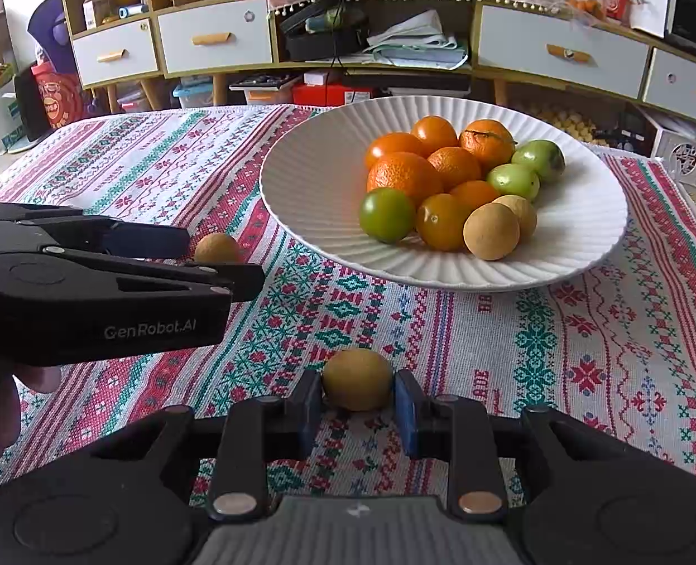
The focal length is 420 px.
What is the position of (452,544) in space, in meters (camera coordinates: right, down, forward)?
(0.014, 0.036, 0.047)

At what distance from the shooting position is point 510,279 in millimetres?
159

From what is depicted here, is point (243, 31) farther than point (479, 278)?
Yes

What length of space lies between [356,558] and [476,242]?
0.156 meters

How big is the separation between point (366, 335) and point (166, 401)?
9.7 cm

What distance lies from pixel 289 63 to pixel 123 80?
1.980 feet

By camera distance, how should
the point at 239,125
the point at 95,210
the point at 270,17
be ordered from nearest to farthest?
the point at 95,210 < the point at 239,125 < the point at 270,17

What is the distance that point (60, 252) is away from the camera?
0.117 meters

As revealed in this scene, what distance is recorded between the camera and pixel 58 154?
0.389 metres

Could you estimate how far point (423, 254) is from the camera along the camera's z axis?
198 millimetres

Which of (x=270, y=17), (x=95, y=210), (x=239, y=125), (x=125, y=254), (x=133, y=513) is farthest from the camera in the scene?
(x=270, y=17)

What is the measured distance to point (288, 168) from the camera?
0.784ft

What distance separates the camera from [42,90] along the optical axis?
3.958 feet

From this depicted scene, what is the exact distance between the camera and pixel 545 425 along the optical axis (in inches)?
3.09

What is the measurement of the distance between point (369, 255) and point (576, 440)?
12.5 centimetres

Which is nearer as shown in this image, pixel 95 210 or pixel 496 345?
pixel 496 345

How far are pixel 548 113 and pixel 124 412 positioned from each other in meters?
1.356

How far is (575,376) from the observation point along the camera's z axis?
0.160 m

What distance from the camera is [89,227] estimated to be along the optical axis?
16.6cm

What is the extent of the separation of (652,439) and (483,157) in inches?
7.38

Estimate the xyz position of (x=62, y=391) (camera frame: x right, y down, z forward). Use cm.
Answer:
(-14.2, 5.3, 16.5)

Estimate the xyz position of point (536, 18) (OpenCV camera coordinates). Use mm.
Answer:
(462, -657, 801)

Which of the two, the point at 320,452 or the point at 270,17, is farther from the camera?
the point at 270,17
